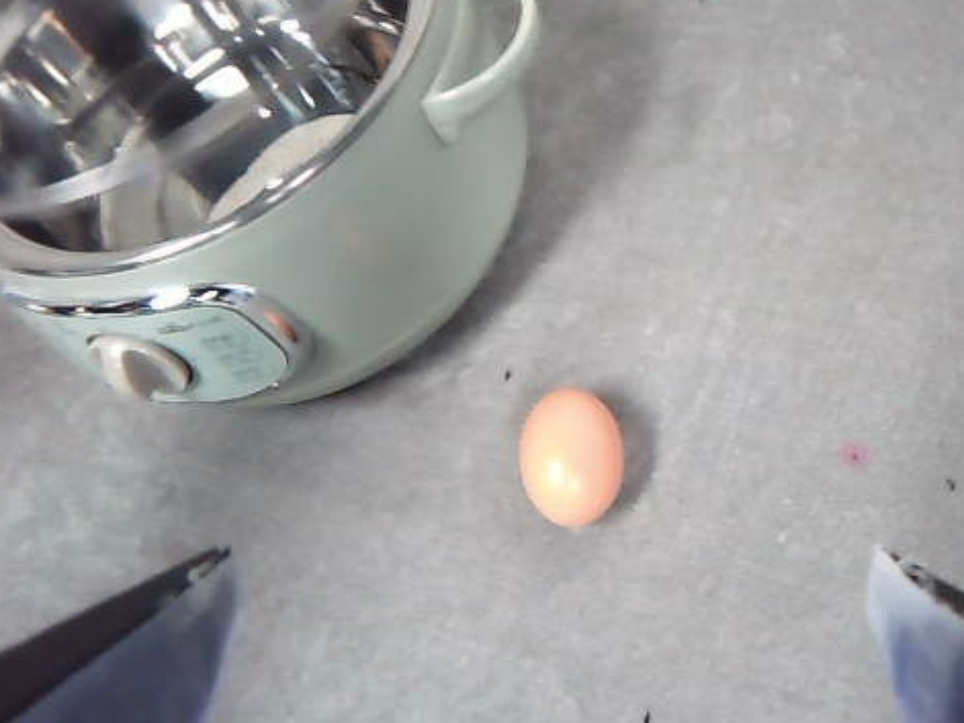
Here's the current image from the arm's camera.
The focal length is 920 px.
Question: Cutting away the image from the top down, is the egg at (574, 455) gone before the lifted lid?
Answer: No

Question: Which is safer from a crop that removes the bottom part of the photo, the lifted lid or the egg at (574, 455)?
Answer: The lifted lid

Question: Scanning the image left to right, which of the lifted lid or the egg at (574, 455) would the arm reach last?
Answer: The egg

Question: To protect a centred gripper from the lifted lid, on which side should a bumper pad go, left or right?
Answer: Left

